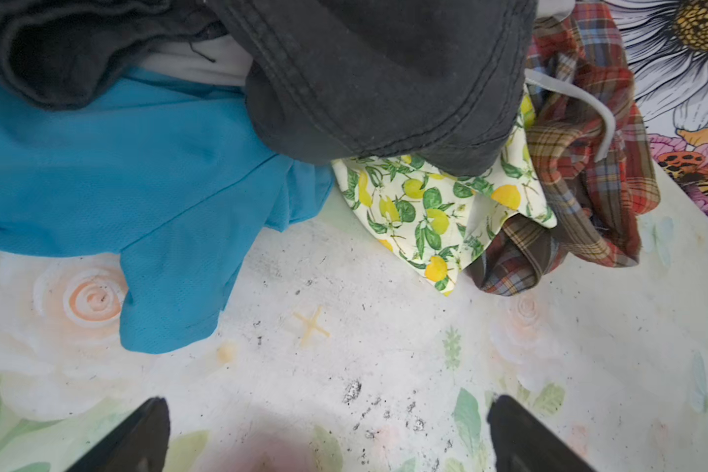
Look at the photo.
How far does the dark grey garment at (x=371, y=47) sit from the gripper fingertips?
13.4 cm.
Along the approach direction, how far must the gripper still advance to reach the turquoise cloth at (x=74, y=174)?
9.1 cm.
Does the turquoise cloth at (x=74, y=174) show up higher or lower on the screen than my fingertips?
Higher.
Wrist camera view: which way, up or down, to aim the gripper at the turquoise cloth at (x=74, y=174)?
Up.
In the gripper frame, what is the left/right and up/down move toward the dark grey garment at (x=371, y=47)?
1.9 cm right, 8.9 cm up.
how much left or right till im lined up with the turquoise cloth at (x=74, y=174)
11.9 cm left.
